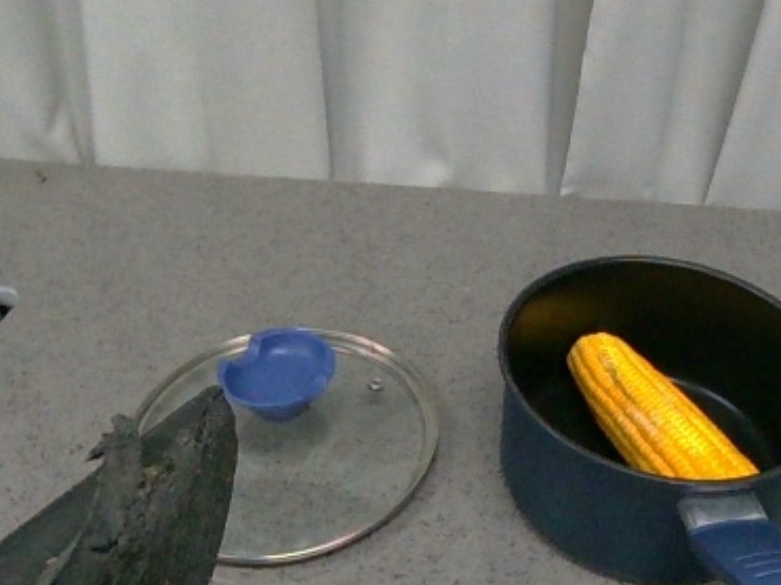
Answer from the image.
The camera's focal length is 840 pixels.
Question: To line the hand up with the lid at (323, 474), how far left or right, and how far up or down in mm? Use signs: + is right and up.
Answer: (-105, -253)

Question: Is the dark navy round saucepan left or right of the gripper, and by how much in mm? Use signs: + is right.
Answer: 129

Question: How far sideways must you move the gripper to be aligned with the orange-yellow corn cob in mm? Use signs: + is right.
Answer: 70

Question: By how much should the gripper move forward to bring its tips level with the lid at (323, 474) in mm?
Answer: 258

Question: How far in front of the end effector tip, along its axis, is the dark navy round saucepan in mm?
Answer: 311

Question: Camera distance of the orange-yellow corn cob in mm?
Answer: 408

